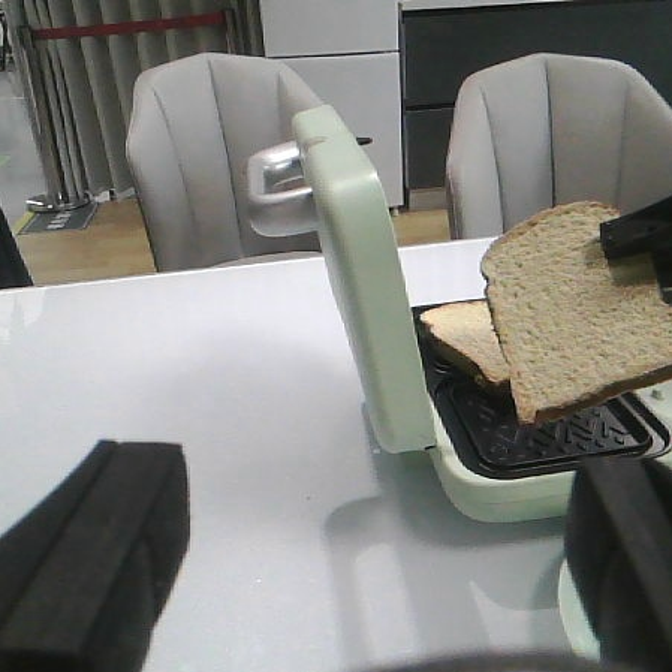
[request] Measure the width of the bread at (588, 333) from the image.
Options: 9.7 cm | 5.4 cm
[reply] 9.7 cm
